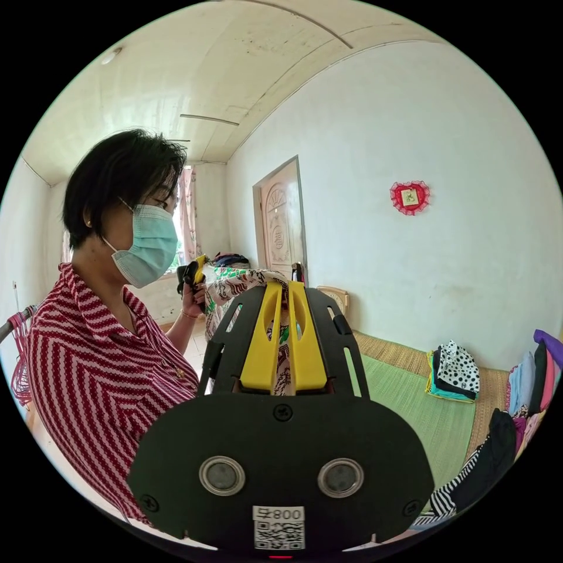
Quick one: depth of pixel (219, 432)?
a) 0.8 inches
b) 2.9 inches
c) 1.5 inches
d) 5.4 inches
c)

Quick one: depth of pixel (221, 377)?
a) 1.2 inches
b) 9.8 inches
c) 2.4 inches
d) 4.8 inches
c)

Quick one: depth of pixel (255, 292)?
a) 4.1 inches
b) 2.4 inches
a)

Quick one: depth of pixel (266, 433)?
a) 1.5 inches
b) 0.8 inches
a)

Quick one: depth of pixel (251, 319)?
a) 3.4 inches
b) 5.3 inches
a)

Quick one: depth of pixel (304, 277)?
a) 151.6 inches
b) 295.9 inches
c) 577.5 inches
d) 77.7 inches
d)

